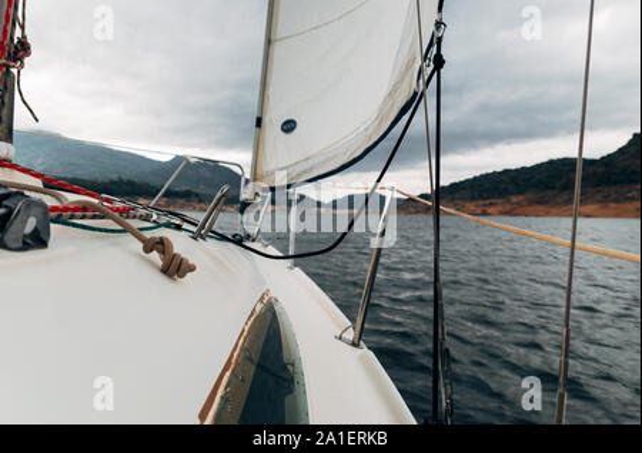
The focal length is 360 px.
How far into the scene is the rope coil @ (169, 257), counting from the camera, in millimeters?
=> 911
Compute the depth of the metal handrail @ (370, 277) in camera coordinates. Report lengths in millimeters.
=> 1344
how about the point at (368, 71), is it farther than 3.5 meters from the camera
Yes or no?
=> no
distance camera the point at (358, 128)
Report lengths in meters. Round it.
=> 1.85
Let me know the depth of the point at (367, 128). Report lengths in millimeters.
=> 1807
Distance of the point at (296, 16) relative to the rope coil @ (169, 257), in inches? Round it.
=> 66
